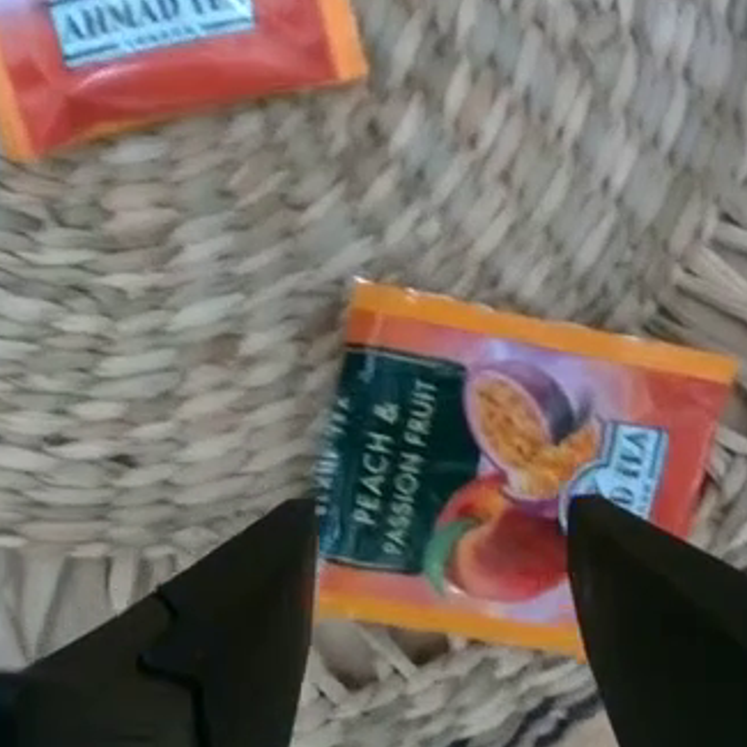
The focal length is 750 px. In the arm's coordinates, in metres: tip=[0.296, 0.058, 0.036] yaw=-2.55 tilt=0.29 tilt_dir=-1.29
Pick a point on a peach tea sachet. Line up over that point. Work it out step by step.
Peach tea sachet: pixel (525, 483)
Spot straight below the gripper: (417, 492)
Gap right in the picture ≈ 0.021 m
Gap up in the picture ≈ 0.001 m
Picture right, in the arm's axes = (cos(yaw), sin(yaw)) = (cos(-2.55), sin(-2.55)) = (-0.830, -0.558)
Picture up, in the arm's axes = (-sin(yaw), cos(yaw)) = (0.558, -0.830)
Move = gap right × picture right + gap up × picture up = 0.021 × (-0.830, -0.558) + 0.001 × (0.558, -0.830) = (-0.017, -0.013) m
Goal = tip + move = (0.296, 0.058) + (-0.017, -0.013) = (0.279, 0.045) m
Distance to move = √((-0.017)² + (-0.013)²) = 0.021 m
Already lined up (within 0.02 m)? 0.021 ≥ 0.02, so no
